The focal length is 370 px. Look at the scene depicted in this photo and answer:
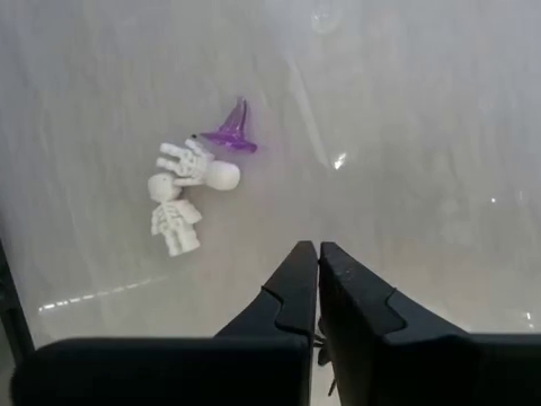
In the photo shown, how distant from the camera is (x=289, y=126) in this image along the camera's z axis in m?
0.147

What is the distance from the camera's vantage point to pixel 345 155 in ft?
0.462

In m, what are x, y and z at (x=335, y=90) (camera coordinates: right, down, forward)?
(0.025, -0.043, 0.141)

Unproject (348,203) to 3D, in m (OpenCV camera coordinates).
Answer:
(0.030, 0.000, 0.142)

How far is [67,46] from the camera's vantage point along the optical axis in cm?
17.7

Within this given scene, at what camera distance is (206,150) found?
156 millimetres

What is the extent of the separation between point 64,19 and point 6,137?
0.066m

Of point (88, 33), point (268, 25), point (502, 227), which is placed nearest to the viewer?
point (502, 227)

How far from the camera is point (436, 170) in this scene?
0.132 m

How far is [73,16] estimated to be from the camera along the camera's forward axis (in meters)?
0.174

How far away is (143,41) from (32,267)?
0.125 m

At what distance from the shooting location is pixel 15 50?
18.6cm

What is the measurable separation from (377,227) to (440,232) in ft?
0.075

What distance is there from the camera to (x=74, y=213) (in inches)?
7.13

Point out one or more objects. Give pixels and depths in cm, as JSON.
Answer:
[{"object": "purple witch hat", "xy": [234, 128], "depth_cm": 15.3}, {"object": "little white skeleton", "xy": [175, 214], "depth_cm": 15.7}]

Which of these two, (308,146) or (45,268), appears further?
(45,268)

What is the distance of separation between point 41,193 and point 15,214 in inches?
0.81

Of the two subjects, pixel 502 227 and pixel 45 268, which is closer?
pixel 502 227
